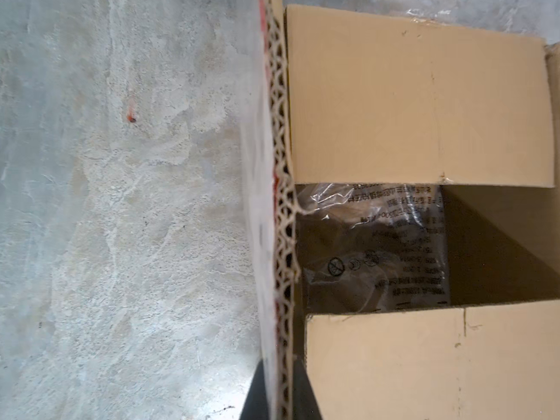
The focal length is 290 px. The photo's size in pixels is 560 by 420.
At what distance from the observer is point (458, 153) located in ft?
0.587

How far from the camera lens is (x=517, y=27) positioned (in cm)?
37.8

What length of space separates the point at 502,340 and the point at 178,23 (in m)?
0.361

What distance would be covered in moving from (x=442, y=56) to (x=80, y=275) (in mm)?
321

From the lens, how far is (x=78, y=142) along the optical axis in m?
0.260

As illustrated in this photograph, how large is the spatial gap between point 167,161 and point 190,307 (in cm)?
13.0

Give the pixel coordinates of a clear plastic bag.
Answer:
[372,241]

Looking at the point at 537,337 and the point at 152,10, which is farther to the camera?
the point at 152,10

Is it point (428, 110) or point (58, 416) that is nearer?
point (428, 110)

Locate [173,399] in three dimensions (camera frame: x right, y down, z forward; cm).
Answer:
(-9.6, 15.8, 25.8)

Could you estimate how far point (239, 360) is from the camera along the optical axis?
0.891ft

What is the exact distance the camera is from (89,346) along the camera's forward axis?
248 millimetres

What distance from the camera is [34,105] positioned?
25.6 centimetres

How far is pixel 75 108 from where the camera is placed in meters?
0.262

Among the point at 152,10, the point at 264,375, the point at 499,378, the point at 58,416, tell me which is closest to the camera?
the point at 264,375

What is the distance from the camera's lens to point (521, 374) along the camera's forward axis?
17.6cm

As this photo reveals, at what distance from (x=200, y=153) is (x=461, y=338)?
24.8cm

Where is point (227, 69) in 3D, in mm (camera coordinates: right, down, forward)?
(-55, -134, 293)
